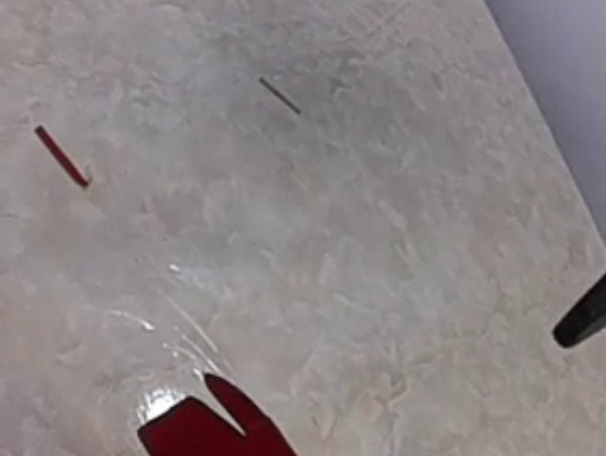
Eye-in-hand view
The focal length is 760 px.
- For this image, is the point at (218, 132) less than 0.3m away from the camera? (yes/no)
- no
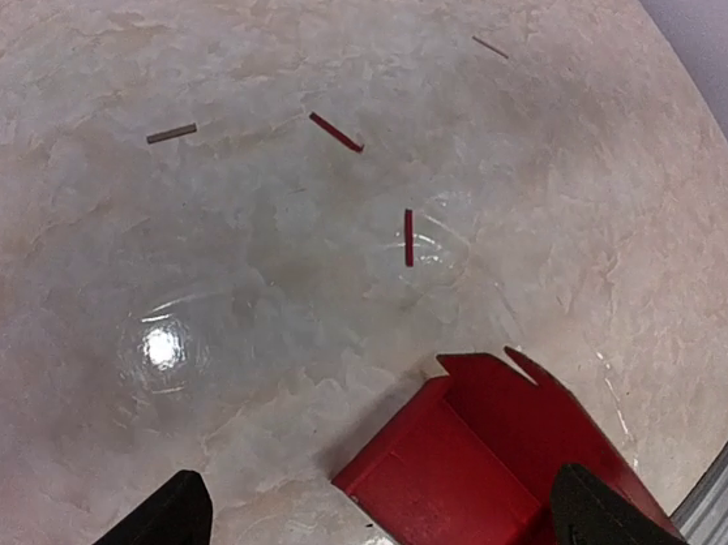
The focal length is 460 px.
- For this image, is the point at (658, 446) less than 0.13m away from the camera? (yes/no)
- no
